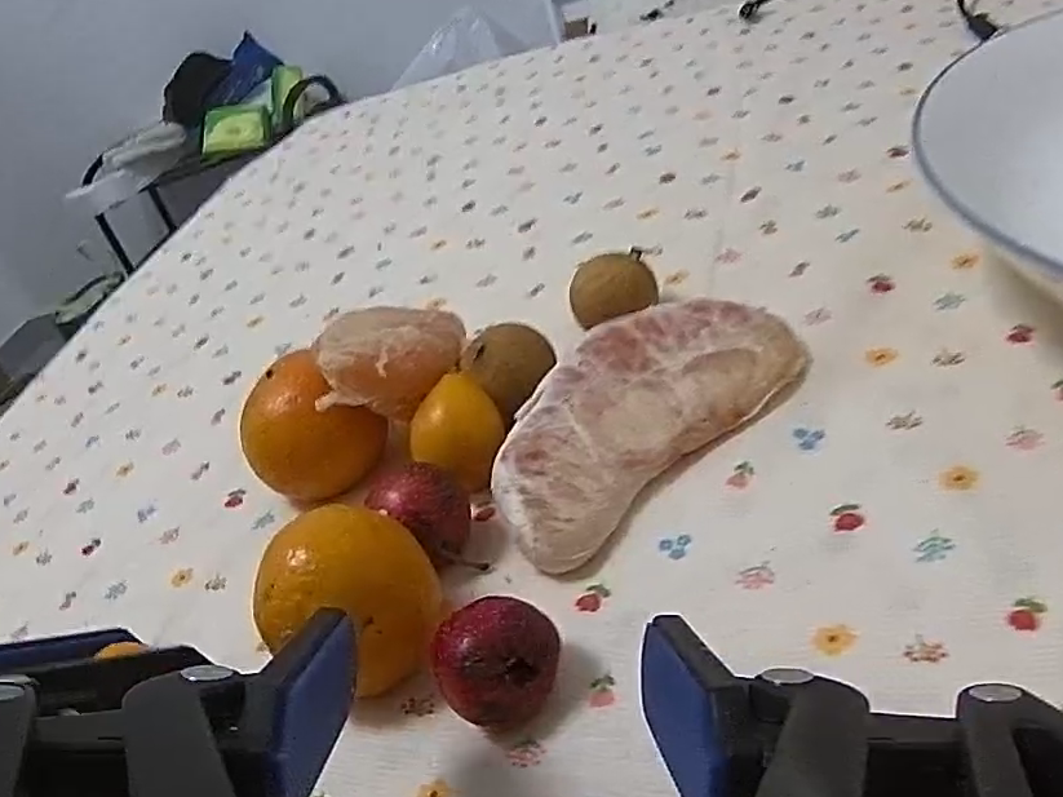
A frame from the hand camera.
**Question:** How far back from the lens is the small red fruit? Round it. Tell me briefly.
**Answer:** It's roughly 17 centimetres from the lens.

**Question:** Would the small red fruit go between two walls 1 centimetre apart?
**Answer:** No

